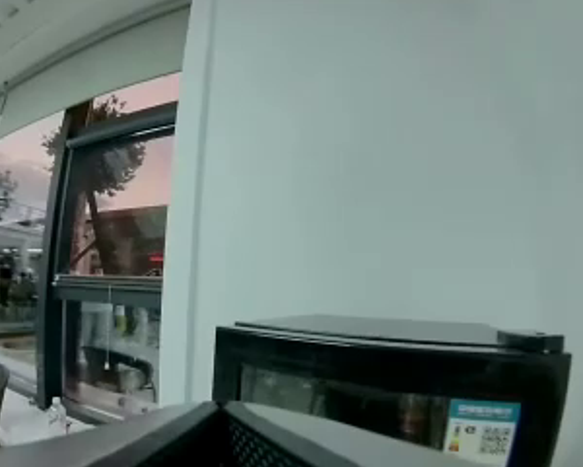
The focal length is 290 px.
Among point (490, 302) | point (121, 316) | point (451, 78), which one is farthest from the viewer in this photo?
point (121, 316)

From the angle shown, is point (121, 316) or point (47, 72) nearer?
point (121, 316)

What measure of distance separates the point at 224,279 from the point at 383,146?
54.4 cm

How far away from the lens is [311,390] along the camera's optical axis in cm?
28.0

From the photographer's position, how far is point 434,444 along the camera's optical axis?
23.2 cm

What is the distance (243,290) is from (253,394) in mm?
461

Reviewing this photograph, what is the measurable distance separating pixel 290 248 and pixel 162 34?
1.30 m

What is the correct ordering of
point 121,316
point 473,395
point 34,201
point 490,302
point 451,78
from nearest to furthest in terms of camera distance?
point 473,395 < point 490,302 < point 451,78 < point 121,316 < point 34,201

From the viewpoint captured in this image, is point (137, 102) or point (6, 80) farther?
point (6, 80)

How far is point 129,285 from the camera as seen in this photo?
1.07 m

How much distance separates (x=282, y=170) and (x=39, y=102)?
1713mm

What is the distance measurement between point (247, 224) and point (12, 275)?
1635 mm

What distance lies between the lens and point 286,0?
914 millimetres

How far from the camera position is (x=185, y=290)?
30.41 inches

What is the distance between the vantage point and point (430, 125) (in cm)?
74.5

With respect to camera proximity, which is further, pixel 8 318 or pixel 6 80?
pixel 6 80

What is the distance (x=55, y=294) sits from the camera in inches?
44.34

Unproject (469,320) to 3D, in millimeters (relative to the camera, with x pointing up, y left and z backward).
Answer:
(-191, -422, -643)

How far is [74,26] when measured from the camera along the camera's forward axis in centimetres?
124.5

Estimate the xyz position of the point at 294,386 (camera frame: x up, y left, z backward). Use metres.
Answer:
(-0.160, -0.008, -0.288)

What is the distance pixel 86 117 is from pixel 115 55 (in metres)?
0.38

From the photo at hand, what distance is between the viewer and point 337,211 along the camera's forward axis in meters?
0.75

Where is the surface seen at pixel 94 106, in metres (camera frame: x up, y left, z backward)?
(0.728, 1.034, -1.315)
